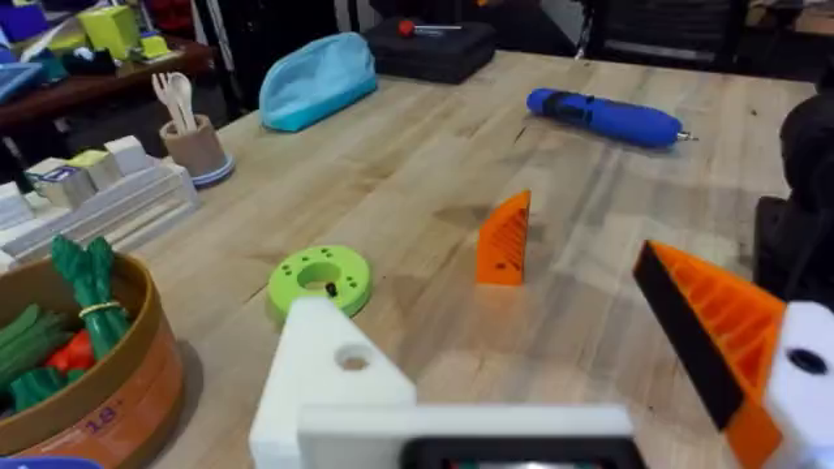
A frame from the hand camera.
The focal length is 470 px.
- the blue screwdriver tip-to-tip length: 21 cm
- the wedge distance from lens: 39 cm
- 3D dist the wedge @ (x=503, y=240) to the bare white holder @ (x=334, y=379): 30 cm
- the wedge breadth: 4 cm
